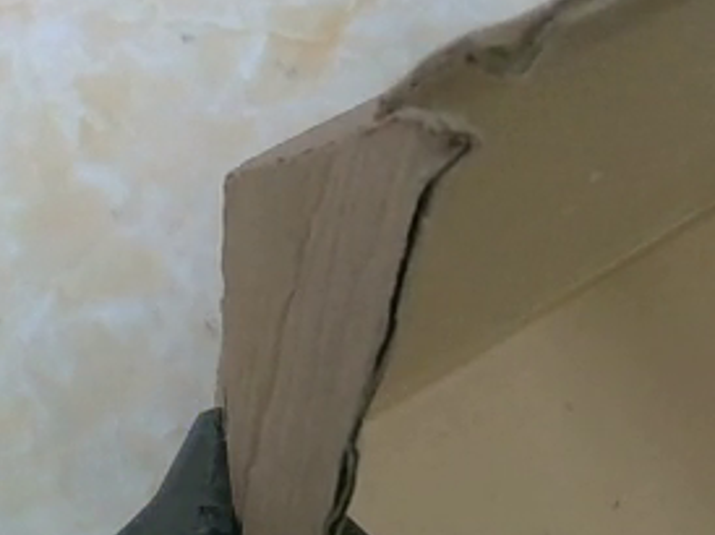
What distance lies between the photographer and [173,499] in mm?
109

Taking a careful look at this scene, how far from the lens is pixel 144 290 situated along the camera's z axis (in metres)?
0.390

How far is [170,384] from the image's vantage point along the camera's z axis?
37.8cm

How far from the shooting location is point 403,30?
0.462 metres

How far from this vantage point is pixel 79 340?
0.377m

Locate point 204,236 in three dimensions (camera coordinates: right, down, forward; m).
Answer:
(-0.062, -0.012, 0.405)

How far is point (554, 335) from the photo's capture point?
0.390m

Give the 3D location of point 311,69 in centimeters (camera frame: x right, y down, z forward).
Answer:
(-2.1, -8.5, 44.5)

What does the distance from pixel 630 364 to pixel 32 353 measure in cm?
22.5

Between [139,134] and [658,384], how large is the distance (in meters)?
0.227

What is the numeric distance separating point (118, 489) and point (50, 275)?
3.45 inches

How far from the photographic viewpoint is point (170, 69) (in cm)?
43.1

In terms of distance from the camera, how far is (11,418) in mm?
361

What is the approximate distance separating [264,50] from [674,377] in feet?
0.703

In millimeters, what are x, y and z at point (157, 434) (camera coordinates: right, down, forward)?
(-74, 62, 369)

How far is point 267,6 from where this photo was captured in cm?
45.3
